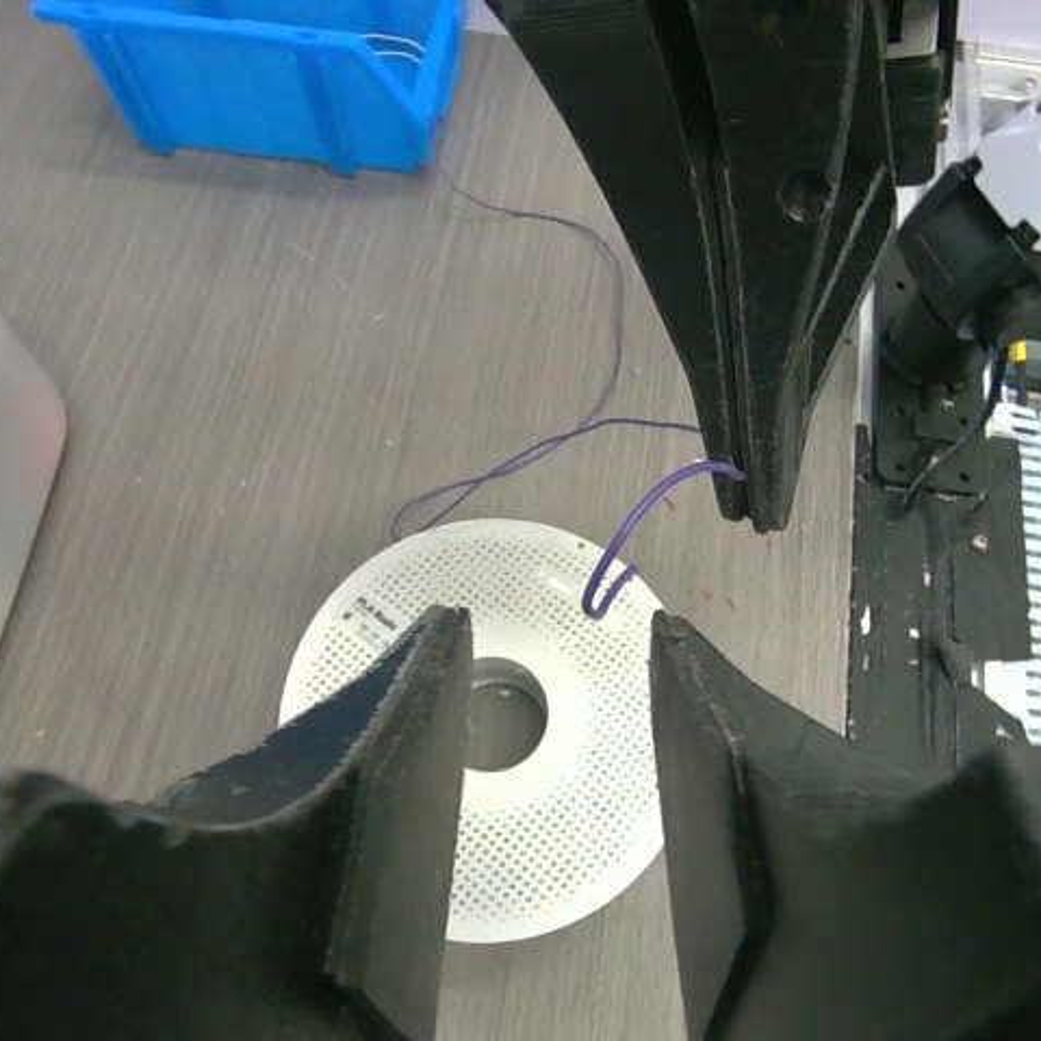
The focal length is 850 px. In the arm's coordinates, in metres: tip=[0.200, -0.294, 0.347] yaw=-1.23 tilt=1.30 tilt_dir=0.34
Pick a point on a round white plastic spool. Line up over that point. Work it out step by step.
Round white plastic spool: pixel (558, 829)
Where the gripper would land: (565, 802)
Offset right in the image: about -0.003 m
Offset up in the image: about -0.012 m
Image right, in the arm's axes = (cos(yaw), sin(yaw)) = (cos(-1.23), sin(-1.23)) = (0.334, -0.942)
Image up, in the arm's axes = (-sin(yaw), cos(yaw)) = (0.942, 0.334)
Move = offset right * image right + offset up * image up = -0.003 * (0.334, -0.942) + (-0.012) * (0.942, 0.334) = (-0.012, -0.001) m
Goal = tip + move = (0.200, -0.294) + (-0.012, -0.001) = (0.188, -0.295) m
Distance to move = sqrt((-0.012)^2 + (-0.001)^2) = 0.012 m
Lined up already (within 0.02 m)? 0.012 < 0.02, so yes
